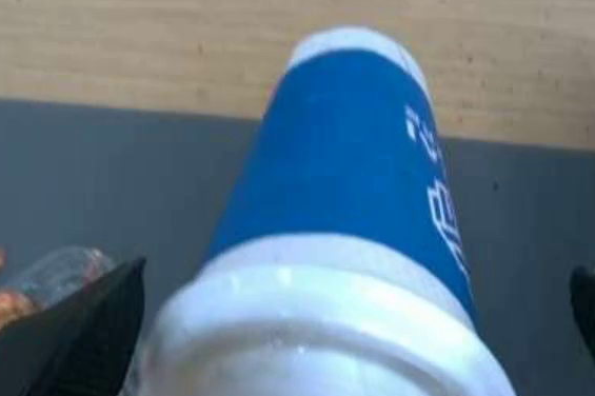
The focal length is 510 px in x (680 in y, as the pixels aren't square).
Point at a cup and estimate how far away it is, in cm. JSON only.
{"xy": [342, 315], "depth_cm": 9.8}
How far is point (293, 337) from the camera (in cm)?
9.9
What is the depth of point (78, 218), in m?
0.227
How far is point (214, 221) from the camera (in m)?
0.223
